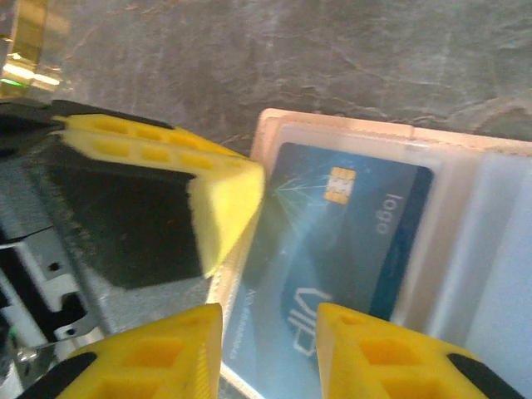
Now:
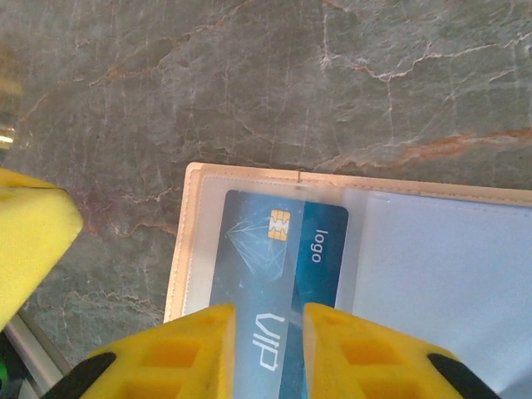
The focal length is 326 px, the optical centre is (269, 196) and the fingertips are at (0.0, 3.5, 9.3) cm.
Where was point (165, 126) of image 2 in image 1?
[234, 60]
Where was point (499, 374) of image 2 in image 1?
out of view
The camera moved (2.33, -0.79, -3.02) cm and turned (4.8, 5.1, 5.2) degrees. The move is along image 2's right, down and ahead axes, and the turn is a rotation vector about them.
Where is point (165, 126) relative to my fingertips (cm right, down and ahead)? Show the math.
In image 1: (234, 60)
Lens distortion: small
With the camera's turn undone = (234, 60) rotated by (-4.8, -5.1, -5.2) degrees = (195, 94)
Parallax in y = 94 - 126 = -32 px
Pixels from centre = 94 - 196 = -102 px
Depth = (focal length × move down - pixels from centre × move ahead) / parallax = (326 × (-0.79) - (-102) × (-3.02)) / (-32) = (-257.54 - 308.04) / (-32) = -565.58 / (-32) = 17.7 cm
Right of the camera = (x - centre x) × depth / focal length = (165 - 269) × 17.7 / 326 = -5.6 cm
Down from the camera = (y - centre y) × depth / focal length = (126 - 196) × 17.7 / 326 = -3.8 cm
Offset = (right, down, depth) - fingertips = (-5.6, -3.8, 17.7) - (0.0, 3.5, 9.3) = (-5.6, -7.3, 8.4) cm
Is that point where the fingertips would close? no
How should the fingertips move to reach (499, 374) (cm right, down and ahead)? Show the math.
In image 1: out of view, so can't triangulate
Depth by eye ≈ 8.5 cm
Right of the camera = (x - centre x) × depth / focal length = (499 - 269) × 8.5 / 326 = 6.0 cm
Down from the camera = (y - centre y) × depth / focal length = (374 - 196) × 8.5 / 326 = 4.6 cm
Offset = (right, down, depth) - fingertips = (6.0, 4.6, 8.5) - (0.0, 3.5, 9.3) = (6.0, 1.1, -0.8) cm
Is that point where the fingertips would close? no
